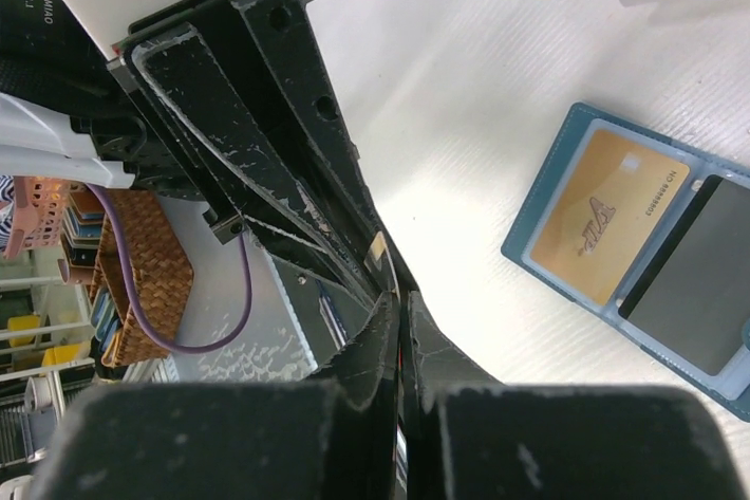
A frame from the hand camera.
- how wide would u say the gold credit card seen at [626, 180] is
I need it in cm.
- 5.3 centimetres
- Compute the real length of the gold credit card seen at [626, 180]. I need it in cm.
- 8.4 centimetres
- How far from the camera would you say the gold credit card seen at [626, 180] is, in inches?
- 9.6 inches
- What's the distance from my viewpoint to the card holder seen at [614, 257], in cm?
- 24.9 centimetres
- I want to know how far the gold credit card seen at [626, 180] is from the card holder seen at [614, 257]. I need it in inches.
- 1.7 inches
